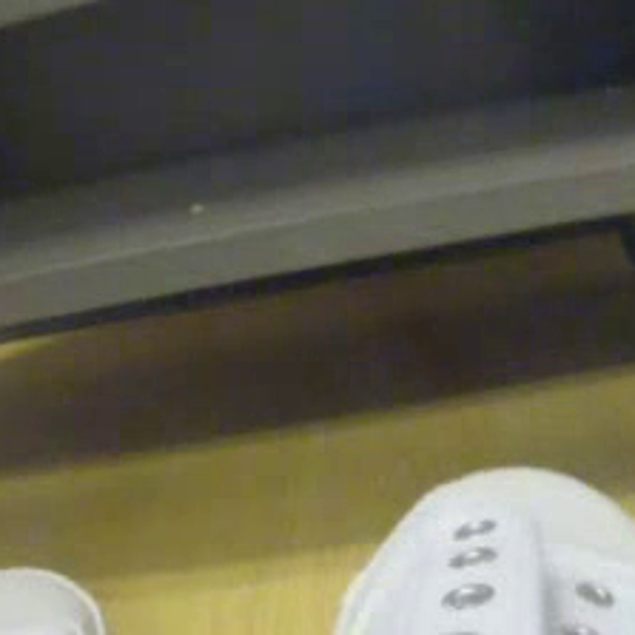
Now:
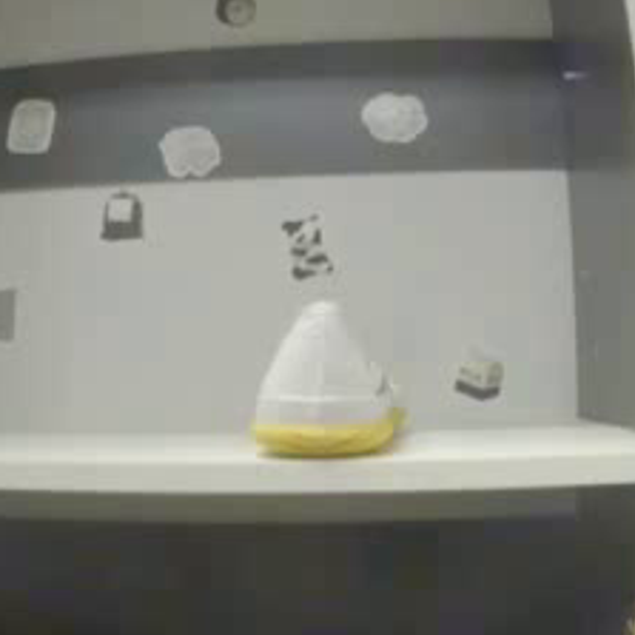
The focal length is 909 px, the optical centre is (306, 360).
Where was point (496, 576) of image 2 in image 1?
[513, 21]
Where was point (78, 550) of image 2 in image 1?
out of view
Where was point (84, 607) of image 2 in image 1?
[5, 163]
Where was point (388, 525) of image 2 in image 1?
out of view
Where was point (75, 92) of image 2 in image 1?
out of view
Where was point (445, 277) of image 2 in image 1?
out of view
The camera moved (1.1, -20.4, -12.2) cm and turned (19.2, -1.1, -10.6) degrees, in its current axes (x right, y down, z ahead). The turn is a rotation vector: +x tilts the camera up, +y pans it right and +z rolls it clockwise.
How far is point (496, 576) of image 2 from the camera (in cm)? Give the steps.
Match in image 1: (513, 21)
Lens distortion: too large to triangulate
Depth ≈ 63.7 cm
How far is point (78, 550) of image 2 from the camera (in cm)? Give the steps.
Match in image 1: out of view, so can't triangulate
Depth ≈ 66.6 cm
